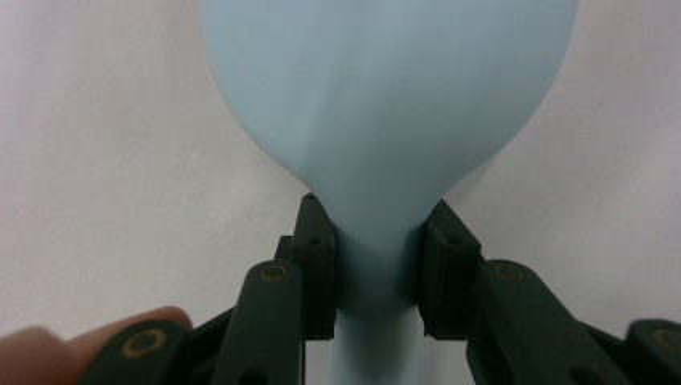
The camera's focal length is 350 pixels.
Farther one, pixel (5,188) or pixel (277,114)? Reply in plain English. That would be pixel (5,188).
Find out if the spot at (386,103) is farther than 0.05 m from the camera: yep
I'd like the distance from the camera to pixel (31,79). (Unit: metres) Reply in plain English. I'd estimate 0.117 m.
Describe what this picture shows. A gripper holds a smooth, light blue object with a wide rounded end by its narrow neck, over a plain pale surface, with a bit of a person's fingers showing at the lower left.
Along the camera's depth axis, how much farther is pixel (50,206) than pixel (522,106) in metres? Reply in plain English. It's 0.063 m deeper.
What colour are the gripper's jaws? Black
